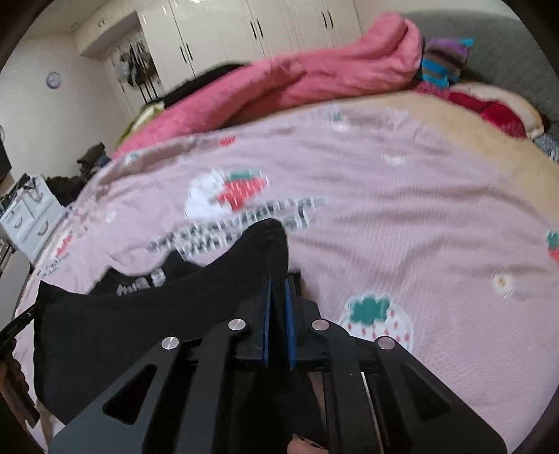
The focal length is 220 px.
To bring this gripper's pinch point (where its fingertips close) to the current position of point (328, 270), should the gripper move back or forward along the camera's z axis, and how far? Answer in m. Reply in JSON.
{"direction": "forward", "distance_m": 0.056}

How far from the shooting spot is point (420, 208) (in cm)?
19.5

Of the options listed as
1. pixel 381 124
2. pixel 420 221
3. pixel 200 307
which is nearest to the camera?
pixel 200 307

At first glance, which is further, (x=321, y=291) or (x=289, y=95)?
(x=289, y=95)

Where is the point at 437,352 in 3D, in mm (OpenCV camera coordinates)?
(117, 90, 104)

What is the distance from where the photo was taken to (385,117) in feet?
1.31

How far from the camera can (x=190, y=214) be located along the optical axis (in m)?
0.31

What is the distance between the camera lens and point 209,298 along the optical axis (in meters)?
0.17

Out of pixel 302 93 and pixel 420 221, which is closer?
pixel 420 221

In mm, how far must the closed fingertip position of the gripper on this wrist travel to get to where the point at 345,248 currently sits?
92

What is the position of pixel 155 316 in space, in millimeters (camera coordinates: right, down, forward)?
(-118, 85, 171)

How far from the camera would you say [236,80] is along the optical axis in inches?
23.36

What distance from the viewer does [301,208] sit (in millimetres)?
252

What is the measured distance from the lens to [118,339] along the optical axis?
6.32 inches

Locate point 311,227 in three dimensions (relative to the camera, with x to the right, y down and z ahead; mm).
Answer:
(35, -3, 226)

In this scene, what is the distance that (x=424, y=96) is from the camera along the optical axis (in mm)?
624

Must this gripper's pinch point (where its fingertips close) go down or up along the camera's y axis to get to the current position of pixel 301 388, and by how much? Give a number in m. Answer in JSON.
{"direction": "down", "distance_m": 0.062}

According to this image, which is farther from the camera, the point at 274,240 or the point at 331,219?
the point at 331,219

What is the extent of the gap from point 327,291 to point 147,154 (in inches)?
23.27

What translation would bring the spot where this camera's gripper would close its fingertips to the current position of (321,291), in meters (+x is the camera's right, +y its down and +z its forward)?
(0.036, 0.016, 0.045)

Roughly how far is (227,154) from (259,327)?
430 millimetres

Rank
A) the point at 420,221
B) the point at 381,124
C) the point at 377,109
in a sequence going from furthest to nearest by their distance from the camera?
the point at 377,109 > the point at 381,124 > the point at 420,221

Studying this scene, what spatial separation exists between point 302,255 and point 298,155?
0.719 ft

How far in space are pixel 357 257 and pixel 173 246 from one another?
0.23m

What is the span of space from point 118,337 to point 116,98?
3.60 meters

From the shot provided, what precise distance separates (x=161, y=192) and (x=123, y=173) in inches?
9.63

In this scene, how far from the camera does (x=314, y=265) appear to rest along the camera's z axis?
0.19 meters
